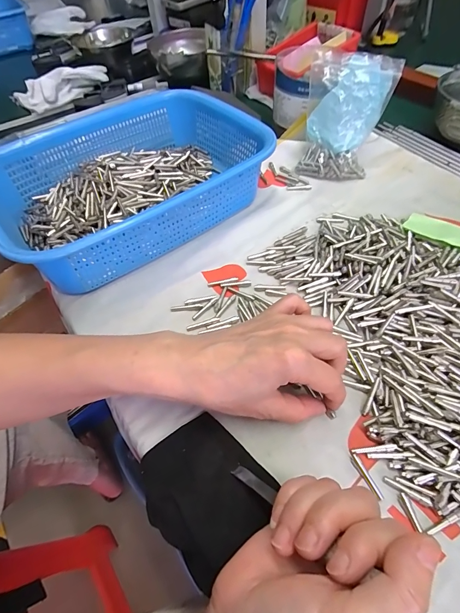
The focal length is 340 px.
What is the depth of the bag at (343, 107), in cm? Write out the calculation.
Endpoints: (360, 52), (340, 181)
Real size ≈ 15.2 cm
Apparent size = √((360 - 340)² + (181 - 52)²) = 131 px
Depth = focal length × real size / apparent size = 340 × 15.2 / 131 = 39.5 cm
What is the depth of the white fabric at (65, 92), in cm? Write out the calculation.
Endpoints: (16, 104), (106, 68)
Real size ≈ 17.2 cm
Apparent size = √((106 - 16)² + (104 - 68)²) = 97 px
Depth = focal length × real size / apparent size = 340 × 17.2 / 97 = 60.3 cm
